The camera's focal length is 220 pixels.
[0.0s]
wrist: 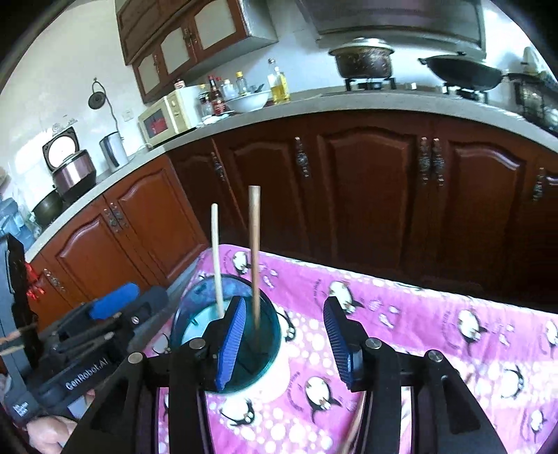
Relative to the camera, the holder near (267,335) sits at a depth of twenty centimetres.
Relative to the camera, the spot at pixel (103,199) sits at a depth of seventy-two centimetres.
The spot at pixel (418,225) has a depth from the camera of sixty-one centimetres.
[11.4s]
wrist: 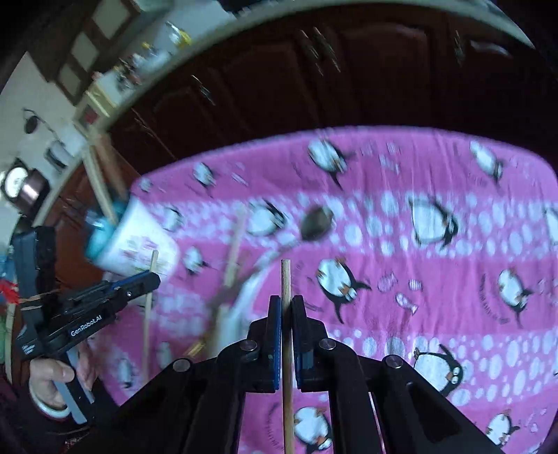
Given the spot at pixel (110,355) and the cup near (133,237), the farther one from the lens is the spot at pixel (110,355).
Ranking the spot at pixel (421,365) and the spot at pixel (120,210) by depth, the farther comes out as the spot at pixel (120,210).
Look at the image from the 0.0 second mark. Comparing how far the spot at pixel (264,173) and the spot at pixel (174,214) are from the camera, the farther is the spot at pixel (174,214).
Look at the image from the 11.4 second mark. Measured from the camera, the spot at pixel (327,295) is nineteen centimetres away.
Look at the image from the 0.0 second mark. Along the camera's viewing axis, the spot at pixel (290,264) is thirty-four centimetres out.
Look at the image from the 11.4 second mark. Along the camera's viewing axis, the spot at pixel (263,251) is twenty-four centimetres out.
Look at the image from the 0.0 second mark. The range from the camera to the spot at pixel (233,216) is one hundred five centimetres.
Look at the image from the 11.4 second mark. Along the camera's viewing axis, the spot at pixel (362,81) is forty-five centimetres out.
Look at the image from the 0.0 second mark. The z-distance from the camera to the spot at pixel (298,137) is sixty-three centimetres.
